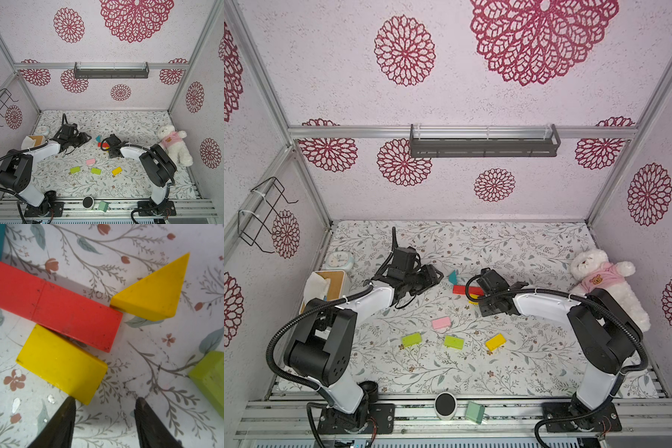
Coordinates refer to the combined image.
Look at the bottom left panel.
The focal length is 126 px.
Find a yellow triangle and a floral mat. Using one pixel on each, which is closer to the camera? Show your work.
Yellow triangle: pixel (154, 295), depth ≈ 7.8 cm
Floral mat: pixel (146, 360), depth ≈ 10.7 cm
Depths: 7.8 < 10.7
Answer: yellow triangle
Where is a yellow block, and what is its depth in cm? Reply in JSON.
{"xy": [61, 365], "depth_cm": 9.0}
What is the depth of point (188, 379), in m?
0.11
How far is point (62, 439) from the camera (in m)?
0.08
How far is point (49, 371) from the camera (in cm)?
9.0
